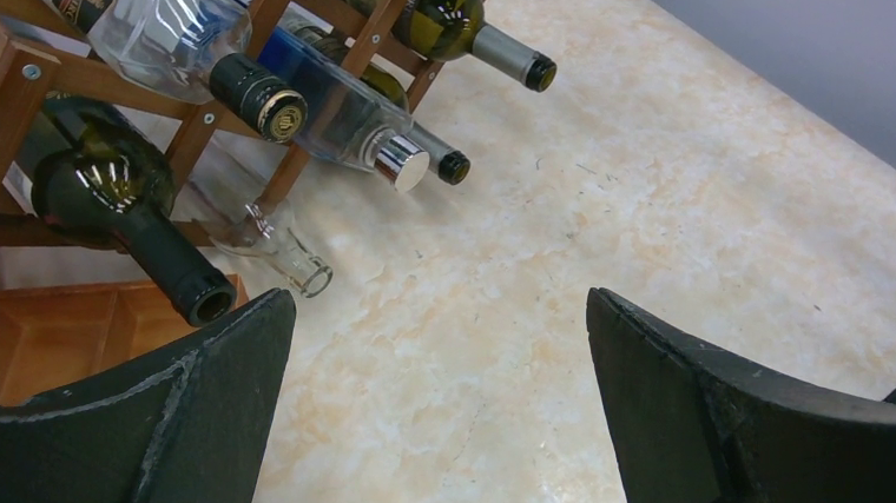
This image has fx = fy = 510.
Q1. To pan the camera from the wine bottle at column 442, row 27 toward the black cap at column 248, row 87, which way should it not turn, right or left?
A. right B. left
A1. A. right

Q2. Someone says the wine bottle at column 442, row 27 is farther from the camera than the black cap at column 248, row 87. Are they right?
A. yes B. no
A2. A. yes

Q3. Dragging a cursor across the photo from the left edge to the right edge, which would it pass first, the wine bottle at column 442, row 27 or the black cap at column 248, row 87?
A. the wine bottle B. the black cap
A3. B. the black cap

